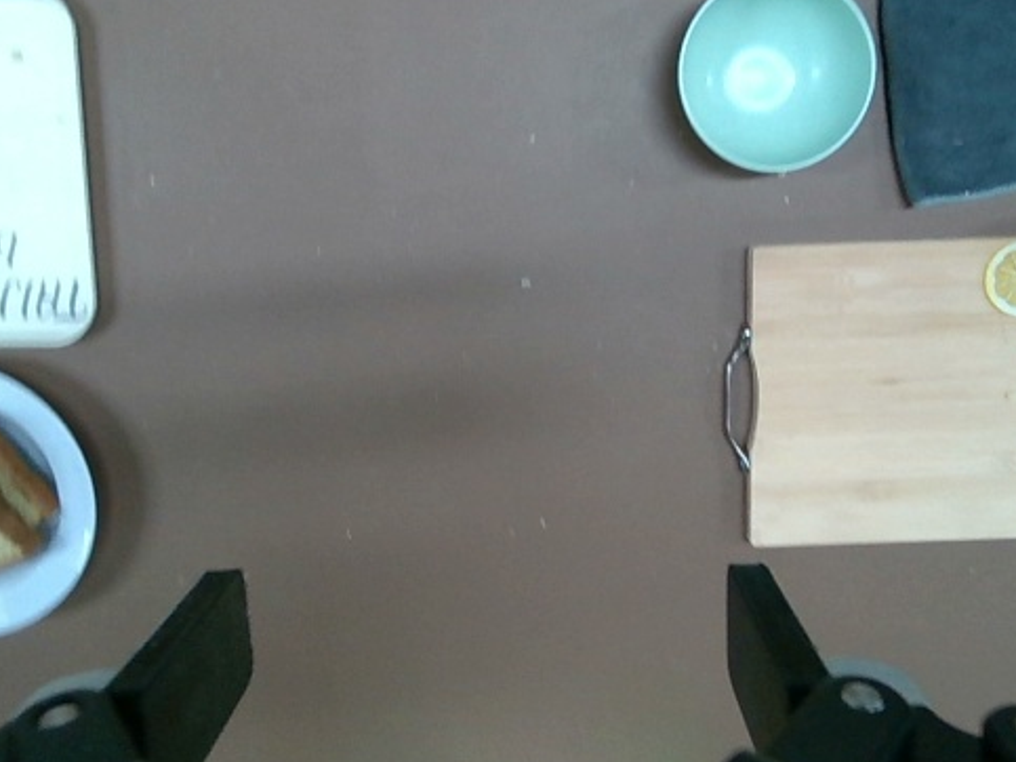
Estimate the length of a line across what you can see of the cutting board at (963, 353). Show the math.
Real size ≈ 23.6 cm
Endpoints: (960, 241), (970, 537)
Apparent size = √((970 - 960)² + (537 - 241)²) = 296 px
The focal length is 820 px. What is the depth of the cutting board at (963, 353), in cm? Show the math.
Distance = focal length · real size / apparent size = 820 · 23.6 / 296 = 65.4 cm
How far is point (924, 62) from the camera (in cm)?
59.1
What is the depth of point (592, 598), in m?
0.66
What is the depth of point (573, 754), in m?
0.68
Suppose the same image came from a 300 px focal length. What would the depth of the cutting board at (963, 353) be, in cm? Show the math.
Distance = focal length · real size / apparent size = 300 · 23.6 / 296 = 23.9 cm
